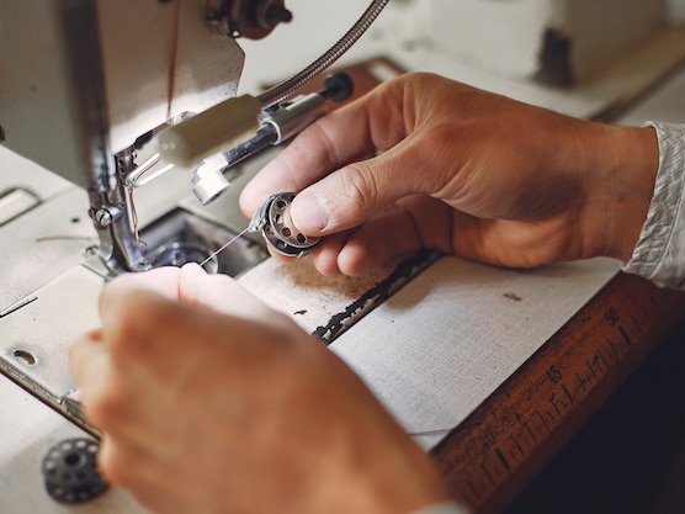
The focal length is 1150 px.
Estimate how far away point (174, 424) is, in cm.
37.3
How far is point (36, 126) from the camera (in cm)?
41.1
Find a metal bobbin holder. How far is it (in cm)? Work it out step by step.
Position in the image: (73, 471)
Opposite edges: (67, 439), (79, 502)
Size in the image = √((79 − 67)² + (502 − 439)²) = 64 px
Physical size ≈ 2.3 cm
Depth = focal length × physical size / size in the image = 1150 × 2.3 / 64 = 41.3 cm
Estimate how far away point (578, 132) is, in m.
0.497
